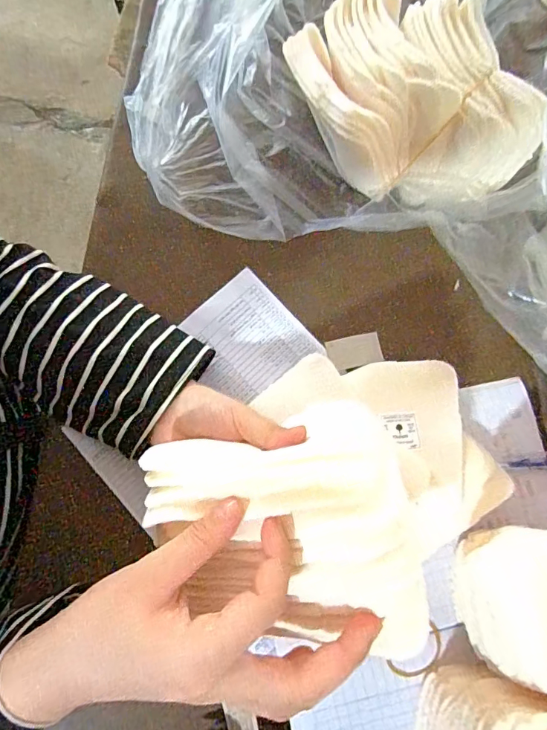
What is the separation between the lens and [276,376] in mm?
378

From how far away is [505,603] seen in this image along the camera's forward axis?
0.948ft

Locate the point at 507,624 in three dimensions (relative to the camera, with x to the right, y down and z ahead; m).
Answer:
(0.139, 0.153, 0.283)

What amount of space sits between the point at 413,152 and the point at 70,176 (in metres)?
1.034

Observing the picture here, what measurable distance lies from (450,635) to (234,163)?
0.424 m

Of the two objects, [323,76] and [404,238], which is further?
[404,238]

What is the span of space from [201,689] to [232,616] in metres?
0.037

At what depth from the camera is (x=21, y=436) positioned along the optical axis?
0.360 m

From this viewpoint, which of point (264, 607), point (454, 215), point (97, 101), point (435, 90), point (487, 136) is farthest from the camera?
point (97, 101)

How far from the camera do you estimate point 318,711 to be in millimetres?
345

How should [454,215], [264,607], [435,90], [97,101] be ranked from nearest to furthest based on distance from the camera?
[264,607], [435,90], [454,215], [97,101]

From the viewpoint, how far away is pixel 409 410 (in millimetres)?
361

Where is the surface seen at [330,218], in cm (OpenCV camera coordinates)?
(4.9, -12.9, 38.0)

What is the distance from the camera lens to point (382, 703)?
34.9cm

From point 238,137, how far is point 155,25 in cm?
11.9

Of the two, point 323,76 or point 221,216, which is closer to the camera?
point 323,76

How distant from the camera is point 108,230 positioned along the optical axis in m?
0.381

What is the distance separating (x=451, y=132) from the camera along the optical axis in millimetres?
320

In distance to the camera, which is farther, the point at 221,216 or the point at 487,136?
the point at 221,216

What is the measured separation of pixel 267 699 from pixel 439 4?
45.4 centimetres

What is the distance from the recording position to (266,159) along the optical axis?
0.391 meters

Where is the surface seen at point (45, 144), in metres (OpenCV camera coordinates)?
(-0.587, -0.569, 1.068)

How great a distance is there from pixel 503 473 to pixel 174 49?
1.326 ft
